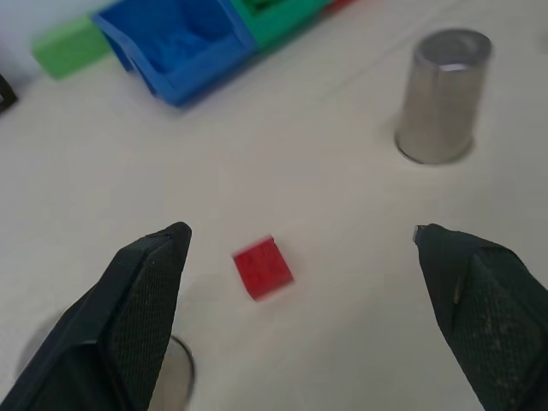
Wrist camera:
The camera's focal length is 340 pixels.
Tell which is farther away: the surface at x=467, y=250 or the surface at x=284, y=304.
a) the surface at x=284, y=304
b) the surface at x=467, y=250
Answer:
a)
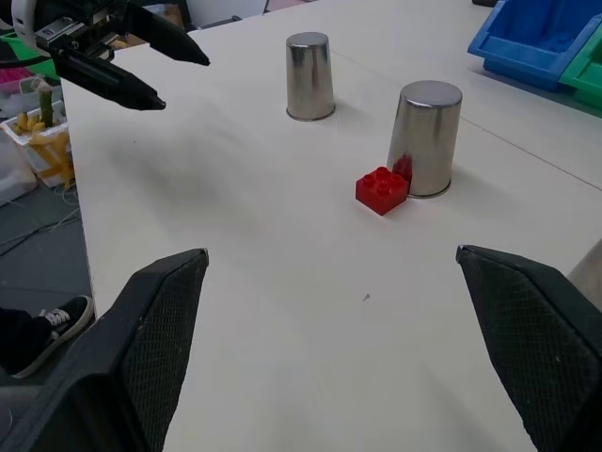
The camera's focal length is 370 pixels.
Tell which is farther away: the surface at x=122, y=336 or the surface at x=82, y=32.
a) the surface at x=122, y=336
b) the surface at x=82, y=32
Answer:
b)
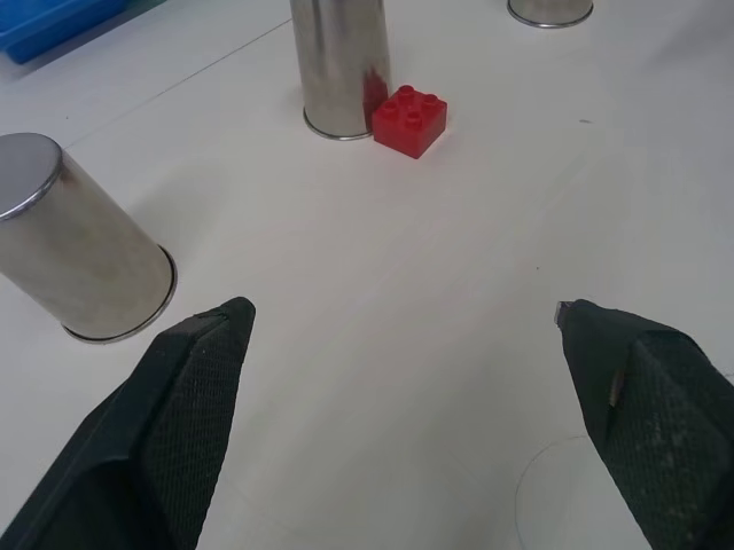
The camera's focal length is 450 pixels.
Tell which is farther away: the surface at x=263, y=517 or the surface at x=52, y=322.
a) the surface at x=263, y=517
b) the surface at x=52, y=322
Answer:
b)
